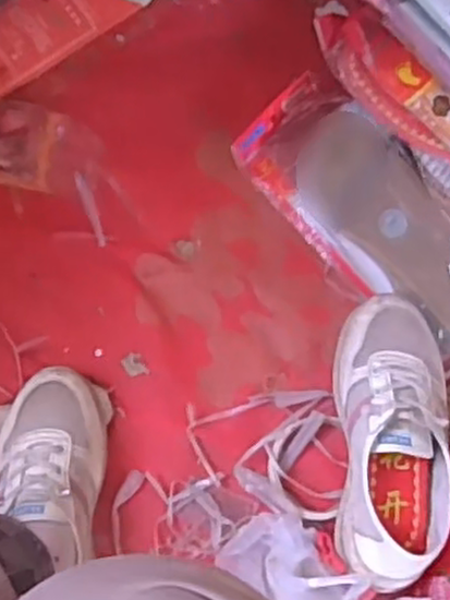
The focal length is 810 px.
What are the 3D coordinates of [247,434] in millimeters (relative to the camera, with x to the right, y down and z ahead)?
(20, 123, 727)

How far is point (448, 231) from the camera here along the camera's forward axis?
0.762 m

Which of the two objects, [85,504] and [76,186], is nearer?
[85,504]

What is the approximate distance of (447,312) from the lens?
0.759m

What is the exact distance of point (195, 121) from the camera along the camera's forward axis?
0.822m

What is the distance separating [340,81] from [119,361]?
33.6cm

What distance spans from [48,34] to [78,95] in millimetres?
89

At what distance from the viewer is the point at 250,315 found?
2.485 ft

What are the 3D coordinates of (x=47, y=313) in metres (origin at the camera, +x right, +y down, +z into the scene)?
(-0.169, 0.013, 0.761)

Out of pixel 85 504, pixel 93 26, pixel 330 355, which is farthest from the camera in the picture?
pixel 93 26

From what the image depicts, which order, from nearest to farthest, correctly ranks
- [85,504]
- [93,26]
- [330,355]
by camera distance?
[85,504] → [330,355] → [93,26]

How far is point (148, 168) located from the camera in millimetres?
797

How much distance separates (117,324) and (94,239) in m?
0.085

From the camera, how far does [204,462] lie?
2.377 feet

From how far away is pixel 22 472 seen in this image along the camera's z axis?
2.141ft

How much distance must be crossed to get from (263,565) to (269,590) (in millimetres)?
21

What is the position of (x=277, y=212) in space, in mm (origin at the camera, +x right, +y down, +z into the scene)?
(51, -85, 799)

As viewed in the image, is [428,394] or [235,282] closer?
[428,394]

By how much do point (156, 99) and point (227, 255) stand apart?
18.3cm

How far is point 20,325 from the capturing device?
75.8 centimetres

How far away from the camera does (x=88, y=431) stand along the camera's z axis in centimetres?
68.7

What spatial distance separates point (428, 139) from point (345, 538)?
0.369m
